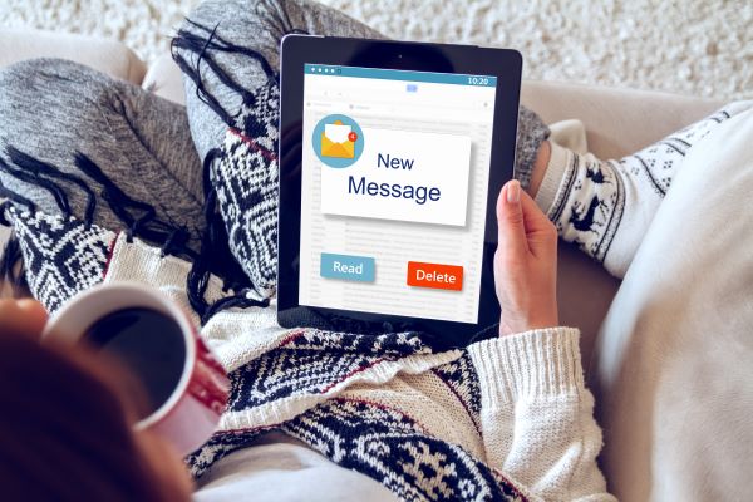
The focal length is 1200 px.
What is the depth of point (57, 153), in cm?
104.4
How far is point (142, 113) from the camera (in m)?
1.089
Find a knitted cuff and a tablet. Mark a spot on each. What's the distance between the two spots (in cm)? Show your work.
Knitted cuff: at (530, 365), depth: about 93.8 cm
Tablet: at (393, 183), depth: about 94.4 cm
Difference across the image: about 17.8 cm
Depth difference = 94.4 - 93.8 = 0.6 cm
Straight-line distance = sqrt(difference across the image^2 + depth difference^2) = sqrt(17.8^2 + 0.6^2) = 17.8 cm
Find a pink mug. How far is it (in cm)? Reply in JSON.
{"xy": [197, 365], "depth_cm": 68.4}
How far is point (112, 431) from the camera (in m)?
0.632
